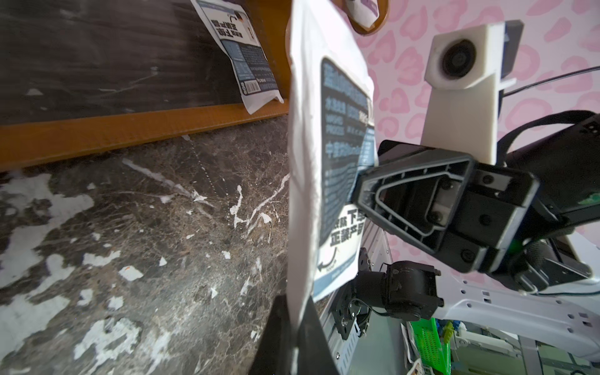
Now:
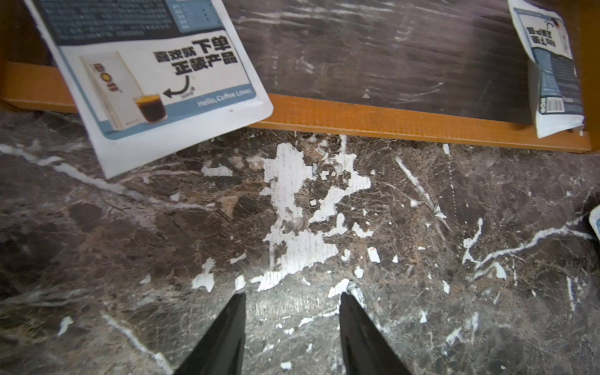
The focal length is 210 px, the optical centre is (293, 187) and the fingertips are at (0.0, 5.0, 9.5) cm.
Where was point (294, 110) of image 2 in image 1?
out of view
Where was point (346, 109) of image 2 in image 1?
out of view
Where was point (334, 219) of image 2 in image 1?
[43, 267]
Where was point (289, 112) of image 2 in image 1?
out of view
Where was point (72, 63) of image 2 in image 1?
out of view
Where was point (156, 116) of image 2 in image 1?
out of view
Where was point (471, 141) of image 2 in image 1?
[200, 129]
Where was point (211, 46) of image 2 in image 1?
out of view
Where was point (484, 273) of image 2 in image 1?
[255, 226]
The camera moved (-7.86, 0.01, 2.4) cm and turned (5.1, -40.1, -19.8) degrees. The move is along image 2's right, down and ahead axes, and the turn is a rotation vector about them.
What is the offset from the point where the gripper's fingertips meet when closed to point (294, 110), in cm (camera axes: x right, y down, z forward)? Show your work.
In image 1: out of view, so can't triangulate
Estimated depth ≈ 14.0 cm
Right of the camera ≈ 0.1 cm
Down from the camera ≈ -4.8 cm
Offset = (right, down, depth) − fingertips = (0.1, -4.8, 14.0) − (0.0, 5.0, 9.5) = (0.1, -9.8, 4.5) cm
Between the fingers? no
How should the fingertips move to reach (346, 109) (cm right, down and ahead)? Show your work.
In image 1: out of view, so can't triangulate
Estimated depth ≈ 15.1 cm
Right of the camera ≈ 3.9 cm
Down from the camera ≈ -5.2 cm
Offset = (right, down, depth) − fingertips = (3.9, -5.2, 15.1) − (0.0, 5.0, 9.5) = (3.9, -10.2, 5.6) cm
Between the fingers? no
